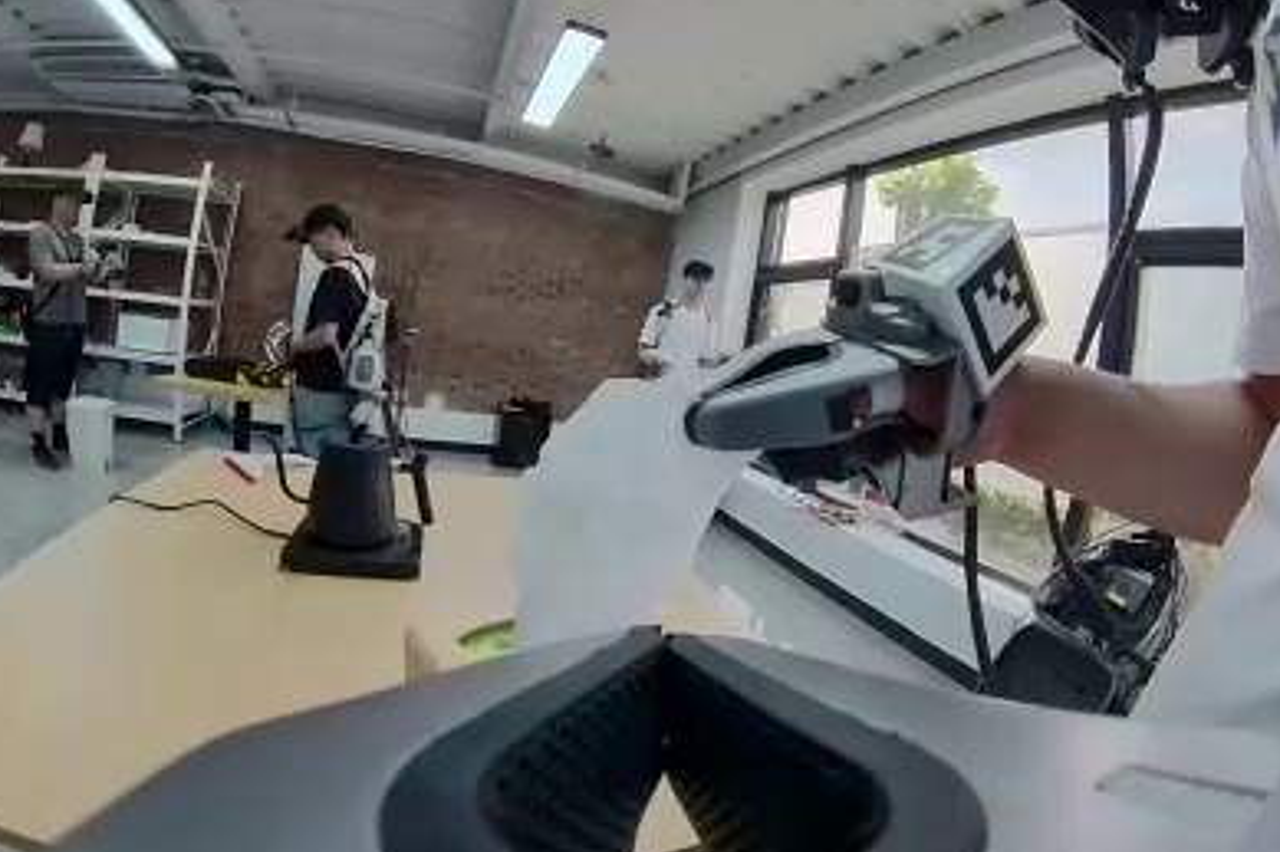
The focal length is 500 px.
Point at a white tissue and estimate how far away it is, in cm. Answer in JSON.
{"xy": [620, 491], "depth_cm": 22.5}
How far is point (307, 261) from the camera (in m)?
3.04
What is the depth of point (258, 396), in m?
1.73
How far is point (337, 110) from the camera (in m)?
3.40
